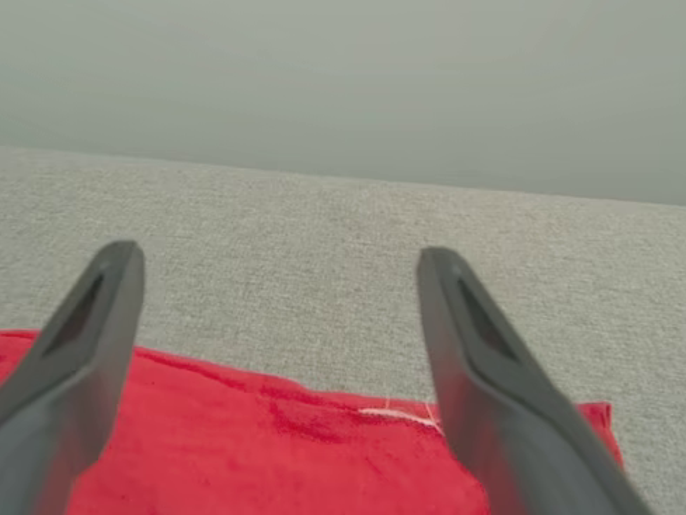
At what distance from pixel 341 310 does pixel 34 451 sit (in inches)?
8.64

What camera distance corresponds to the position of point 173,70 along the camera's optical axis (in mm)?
512

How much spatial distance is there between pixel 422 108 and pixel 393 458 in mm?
335

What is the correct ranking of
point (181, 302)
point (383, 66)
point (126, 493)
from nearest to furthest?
point (126, 493) < point (181, 302) < point (383, 66)

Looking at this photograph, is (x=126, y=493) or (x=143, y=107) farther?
(x=143, y=107)

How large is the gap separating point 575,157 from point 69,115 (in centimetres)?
39.9

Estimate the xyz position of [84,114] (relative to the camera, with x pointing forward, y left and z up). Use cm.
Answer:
(54.1, 21.2, 11.8)

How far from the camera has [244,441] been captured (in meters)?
0.230

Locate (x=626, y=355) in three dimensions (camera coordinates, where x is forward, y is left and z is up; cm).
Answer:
(28.3, -10.7, -3.7)

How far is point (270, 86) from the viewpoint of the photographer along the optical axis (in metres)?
0.513

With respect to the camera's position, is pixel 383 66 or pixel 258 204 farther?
pixel 383 66

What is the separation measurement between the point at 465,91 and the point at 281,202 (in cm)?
21.8

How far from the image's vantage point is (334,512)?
0.706 ft

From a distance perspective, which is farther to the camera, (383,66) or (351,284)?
(383,66)

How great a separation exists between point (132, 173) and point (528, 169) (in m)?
0.308

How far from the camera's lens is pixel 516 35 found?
478 mm

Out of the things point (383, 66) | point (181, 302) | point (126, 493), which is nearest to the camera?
point (126, 493)

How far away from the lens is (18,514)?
0.065 metres

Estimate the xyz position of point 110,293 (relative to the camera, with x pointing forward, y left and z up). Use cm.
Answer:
(9.1, 3.2, -0.5)

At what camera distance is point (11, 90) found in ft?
1.754

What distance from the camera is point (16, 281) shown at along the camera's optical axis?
0.283 m

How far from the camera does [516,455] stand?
7.8 centimetres

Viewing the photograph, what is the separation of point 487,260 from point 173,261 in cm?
14.2
